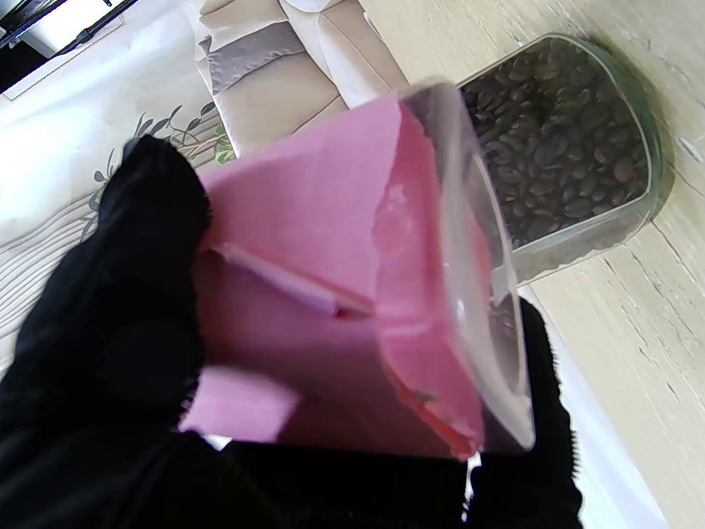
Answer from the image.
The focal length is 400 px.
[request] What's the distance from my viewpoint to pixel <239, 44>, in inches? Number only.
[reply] 32.4
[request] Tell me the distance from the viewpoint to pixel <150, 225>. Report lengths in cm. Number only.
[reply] 6.5
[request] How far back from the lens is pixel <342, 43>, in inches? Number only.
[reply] 29.1
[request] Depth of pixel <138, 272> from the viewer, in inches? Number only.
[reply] 2.4
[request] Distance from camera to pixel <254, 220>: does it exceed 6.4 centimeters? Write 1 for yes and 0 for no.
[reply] 1
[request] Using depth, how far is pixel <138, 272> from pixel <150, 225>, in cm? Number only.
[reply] 1.0
